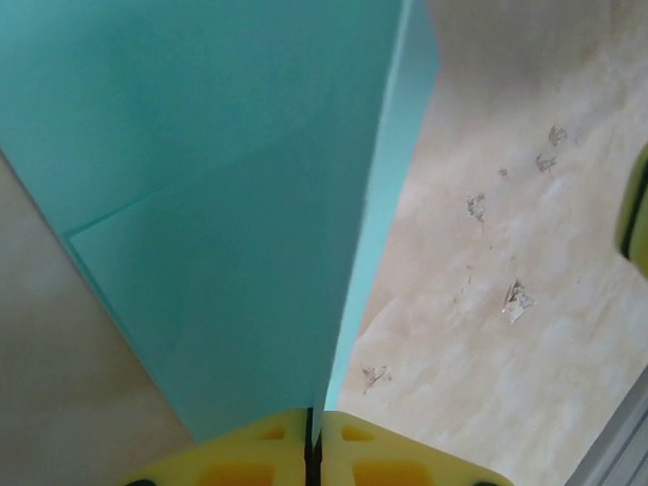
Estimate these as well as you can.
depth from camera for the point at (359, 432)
around 79 mm

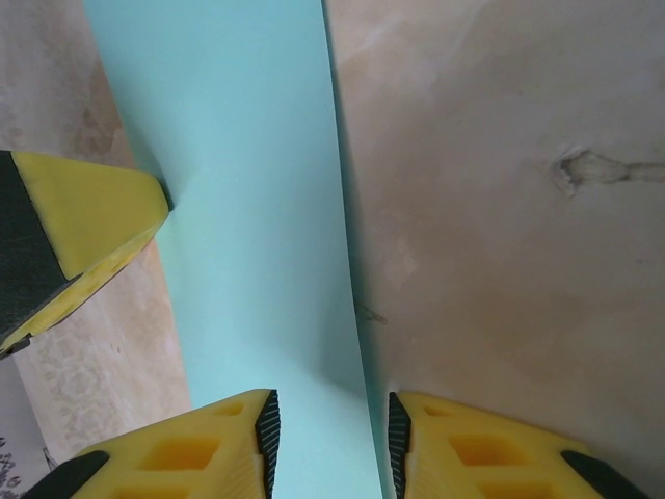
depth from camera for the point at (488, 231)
around 68 mm

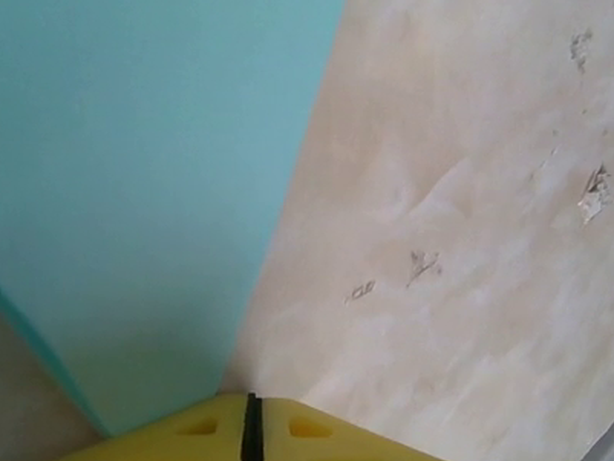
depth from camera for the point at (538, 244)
around 141 mm

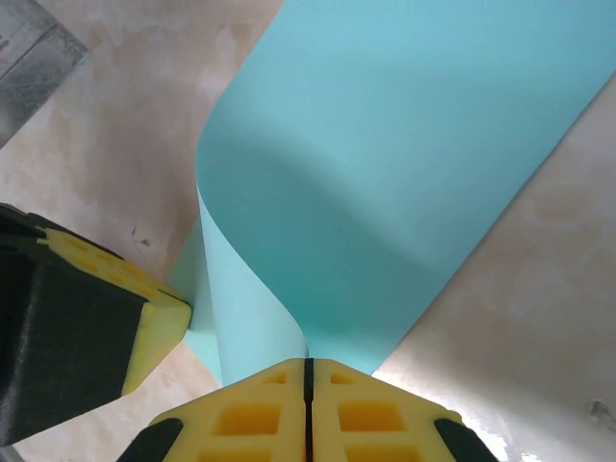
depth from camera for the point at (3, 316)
around 106 mm

